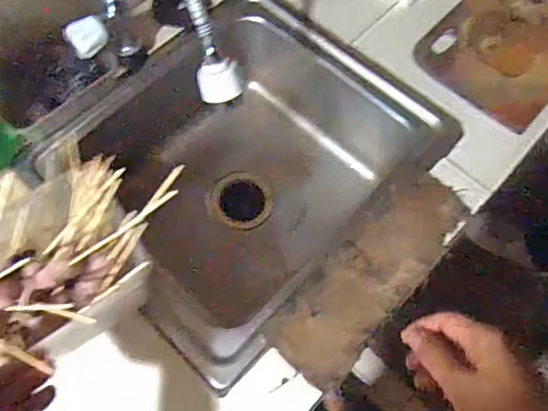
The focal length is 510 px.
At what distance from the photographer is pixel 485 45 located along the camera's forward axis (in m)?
0.767

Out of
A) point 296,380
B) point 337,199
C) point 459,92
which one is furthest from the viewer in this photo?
point 337,199

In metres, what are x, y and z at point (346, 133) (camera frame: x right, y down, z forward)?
(0.122, -0.121, 0.859)

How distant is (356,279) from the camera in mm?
638

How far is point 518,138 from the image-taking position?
716 mm

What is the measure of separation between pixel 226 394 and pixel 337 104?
49.3cm

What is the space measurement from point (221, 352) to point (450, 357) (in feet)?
0.890

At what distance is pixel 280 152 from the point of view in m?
0.888

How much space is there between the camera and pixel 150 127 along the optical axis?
80.3 cm

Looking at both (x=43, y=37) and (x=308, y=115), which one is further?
(x=308, y=115)

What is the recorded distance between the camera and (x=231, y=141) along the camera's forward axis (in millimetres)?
884

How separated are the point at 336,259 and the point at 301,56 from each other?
1.279 feet

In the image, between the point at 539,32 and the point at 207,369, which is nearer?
the point at 207,369

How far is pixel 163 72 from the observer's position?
0.801 meters

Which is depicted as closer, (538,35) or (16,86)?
(16,86)

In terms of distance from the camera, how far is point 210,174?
853 mm

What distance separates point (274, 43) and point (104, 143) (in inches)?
13.33

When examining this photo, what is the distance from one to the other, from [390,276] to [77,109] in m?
0.474

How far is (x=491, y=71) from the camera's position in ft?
2.477

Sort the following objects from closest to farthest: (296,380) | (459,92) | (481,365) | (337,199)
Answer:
(481,365)
(296,380)
(459,92)
(337,199)

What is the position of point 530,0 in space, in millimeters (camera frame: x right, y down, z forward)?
(399, -319, 791)

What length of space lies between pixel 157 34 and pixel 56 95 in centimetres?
19.0

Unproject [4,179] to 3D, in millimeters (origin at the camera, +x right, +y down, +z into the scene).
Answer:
(-355, -34, 668)
